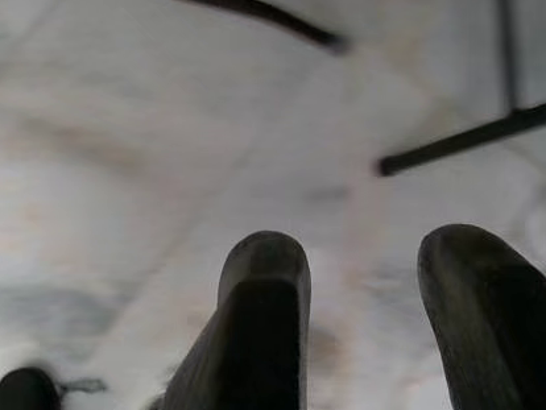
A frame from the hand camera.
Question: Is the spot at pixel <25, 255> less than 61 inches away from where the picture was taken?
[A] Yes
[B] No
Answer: [A]

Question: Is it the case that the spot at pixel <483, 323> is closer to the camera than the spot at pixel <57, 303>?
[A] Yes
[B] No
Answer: [A]

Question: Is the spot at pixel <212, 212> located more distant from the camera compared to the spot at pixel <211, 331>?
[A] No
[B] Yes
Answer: [B]

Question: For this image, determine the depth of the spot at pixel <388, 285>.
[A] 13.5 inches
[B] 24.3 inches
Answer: [B]

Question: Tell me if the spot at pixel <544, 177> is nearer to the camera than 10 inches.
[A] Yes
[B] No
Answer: [B]

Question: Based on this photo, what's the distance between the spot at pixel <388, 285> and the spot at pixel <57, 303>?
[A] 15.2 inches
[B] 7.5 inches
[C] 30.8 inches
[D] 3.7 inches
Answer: [A]

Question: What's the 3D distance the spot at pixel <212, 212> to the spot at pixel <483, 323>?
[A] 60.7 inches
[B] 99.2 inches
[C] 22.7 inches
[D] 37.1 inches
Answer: [C]

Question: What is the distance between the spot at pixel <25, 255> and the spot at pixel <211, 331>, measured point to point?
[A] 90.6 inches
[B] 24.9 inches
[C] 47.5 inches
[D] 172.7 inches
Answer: [B]

